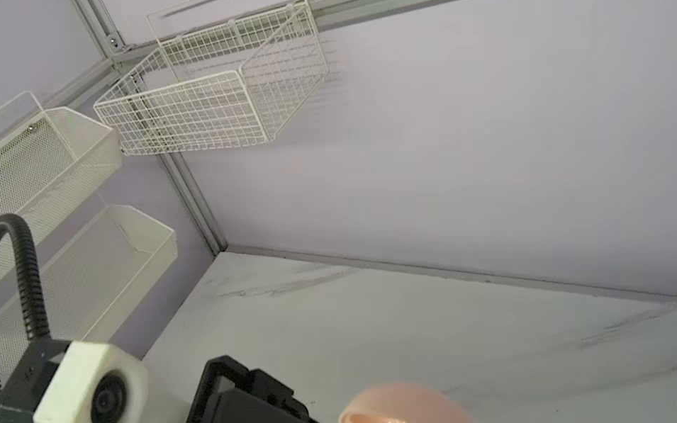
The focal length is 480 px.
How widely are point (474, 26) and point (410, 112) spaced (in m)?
0.12

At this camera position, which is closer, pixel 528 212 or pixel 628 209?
pixel 628 209

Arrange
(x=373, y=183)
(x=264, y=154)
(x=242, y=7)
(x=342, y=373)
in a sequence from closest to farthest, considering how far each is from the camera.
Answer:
(x=242, y=7), (x=342, y=373), (x=373, y=183), (x=264, y=154)

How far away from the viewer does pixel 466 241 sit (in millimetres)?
709

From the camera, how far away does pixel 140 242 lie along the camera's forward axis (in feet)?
2.41

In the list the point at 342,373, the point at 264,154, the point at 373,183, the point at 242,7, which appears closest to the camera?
the point at 242,7

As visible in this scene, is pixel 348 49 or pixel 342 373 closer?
pixel 348 49

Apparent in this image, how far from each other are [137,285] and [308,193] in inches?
11.77

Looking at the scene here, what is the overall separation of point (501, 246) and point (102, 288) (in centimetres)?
58.3

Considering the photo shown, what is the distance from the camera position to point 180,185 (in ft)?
2.90

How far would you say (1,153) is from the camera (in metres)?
0.58

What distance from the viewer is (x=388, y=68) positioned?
58.6 cm

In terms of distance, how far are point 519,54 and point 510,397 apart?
0.34 meters

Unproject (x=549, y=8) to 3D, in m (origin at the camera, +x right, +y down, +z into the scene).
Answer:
(0.188, -0.178, 0.484)

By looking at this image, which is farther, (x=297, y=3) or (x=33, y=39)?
(x=33, y=39)

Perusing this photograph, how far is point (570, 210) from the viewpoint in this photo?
0.62 metres

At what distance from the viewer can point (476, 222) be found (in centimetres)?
68.1

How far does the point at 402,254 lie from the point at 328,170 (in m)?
0.17

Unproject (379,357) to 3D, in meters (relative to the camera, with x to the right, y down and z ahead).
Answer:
(0.047, 0.178, 0.652)

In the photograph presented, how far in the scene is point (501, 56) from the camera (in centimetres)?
52.8

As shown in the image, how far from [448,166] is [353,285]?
0.23 m

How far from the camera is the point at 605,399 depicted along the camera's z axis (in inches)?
21.44

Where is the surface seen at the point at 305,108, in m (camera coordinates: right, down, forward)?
(-0.052, -0.136, 0.673)
